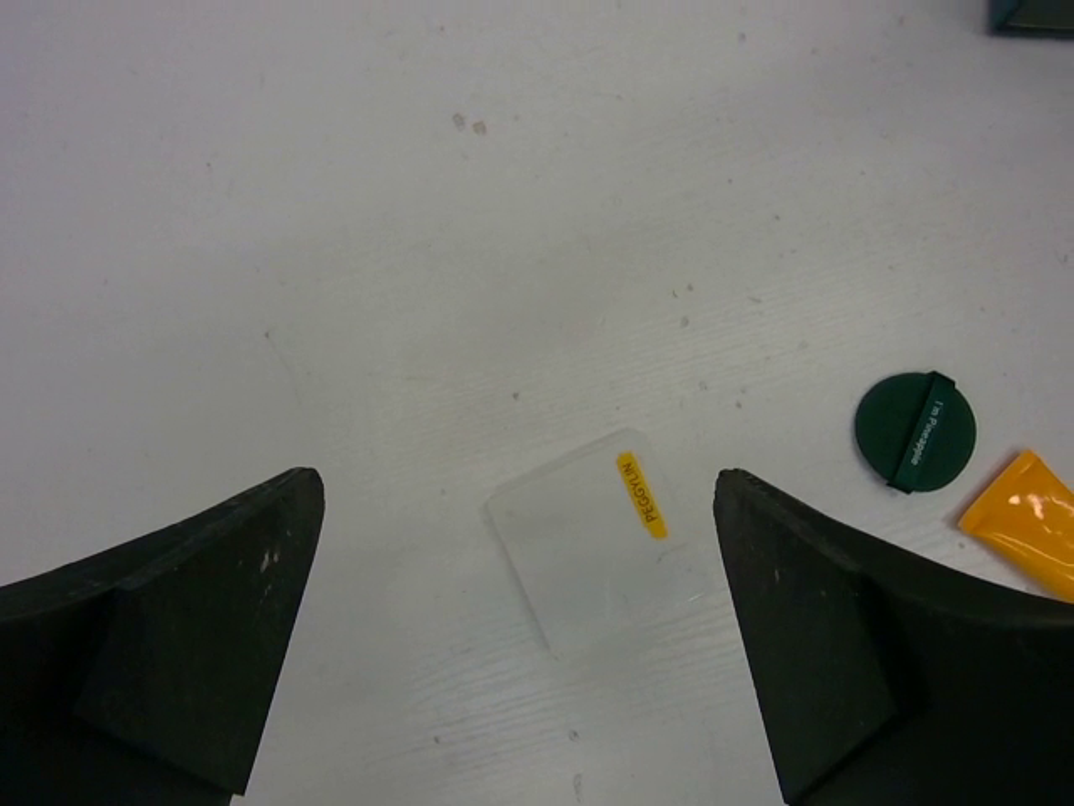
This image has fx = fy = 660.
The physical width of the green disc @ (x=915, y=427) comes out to 2 inches.
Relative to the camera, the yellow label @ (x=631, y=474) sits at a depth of 11 inches.
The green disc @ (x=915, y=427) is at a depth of 11 inches.
